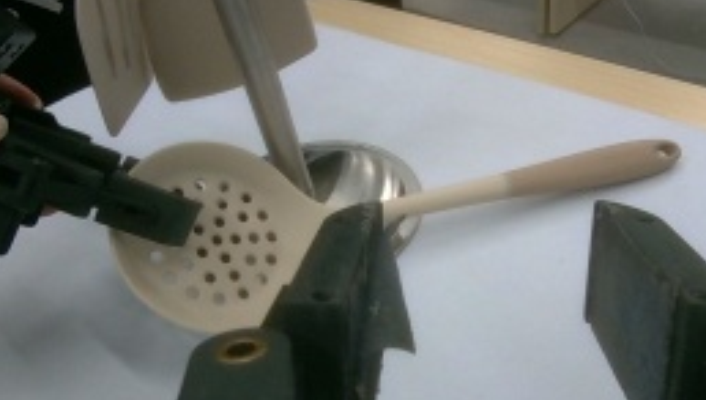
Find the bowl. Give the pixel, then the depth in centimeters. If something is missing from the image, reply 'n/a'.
x=373, y=171, 39.6 cm

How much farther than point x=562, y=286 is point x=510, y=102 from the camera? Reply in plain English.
Estimated 13.6 cm.

